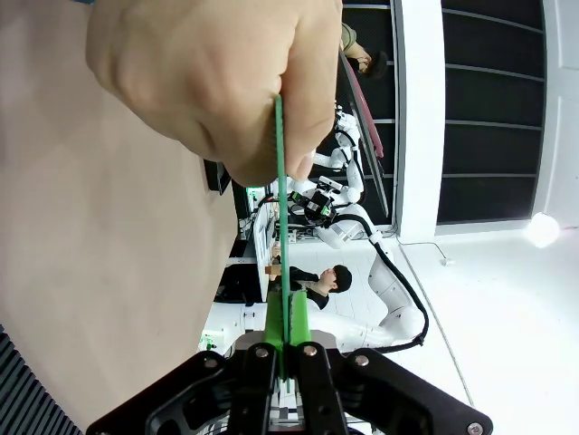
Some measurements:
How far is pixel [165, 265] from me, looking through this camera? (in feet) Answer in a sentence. The camera is 1.6 feet from pixel [165, 265].
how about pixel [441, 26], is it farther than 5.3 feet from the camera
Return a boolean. true
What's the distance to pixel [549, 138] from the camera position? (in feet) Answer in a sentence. Pixel [549, 138] sits about 13.3 feet away.
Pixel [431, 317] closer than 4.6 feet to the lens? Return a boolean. false
